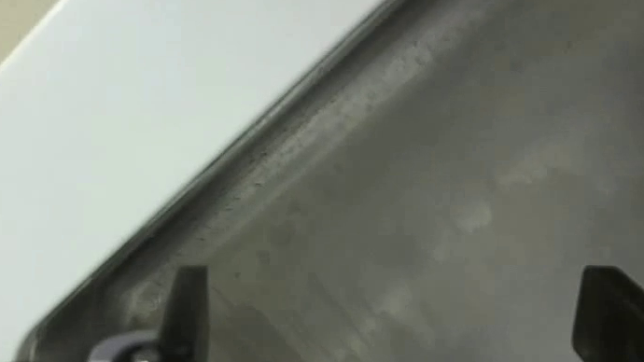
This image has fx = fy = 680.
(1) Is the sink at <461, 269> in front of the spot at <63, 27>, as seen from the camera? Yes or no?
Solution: No
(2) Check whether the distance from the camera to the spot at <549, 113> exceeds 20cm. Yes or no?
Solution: Yes
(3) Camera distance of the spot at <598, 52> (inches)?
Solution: 17.4in
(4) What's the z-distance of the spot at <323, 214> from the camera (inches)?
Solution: 18.3in
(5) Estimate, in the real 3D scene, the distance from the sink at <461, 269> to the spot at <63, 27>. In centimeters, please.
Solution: 29.7cm
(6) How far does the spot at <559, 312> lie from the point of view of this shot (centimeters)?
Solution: 47.6cm
